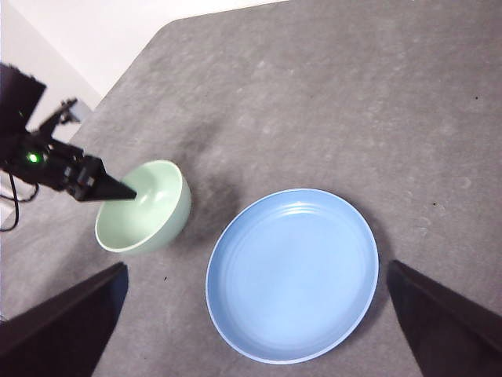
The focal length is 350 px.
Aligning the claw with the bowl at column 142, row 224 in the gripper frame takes 6.5 inches to the left and 6.4 inches down.
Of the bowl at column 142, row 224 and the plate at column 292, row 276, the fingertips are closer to the plate.
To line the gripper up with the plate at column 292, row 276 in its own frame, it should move 1.5 inches to the right and 6.6 inches down.
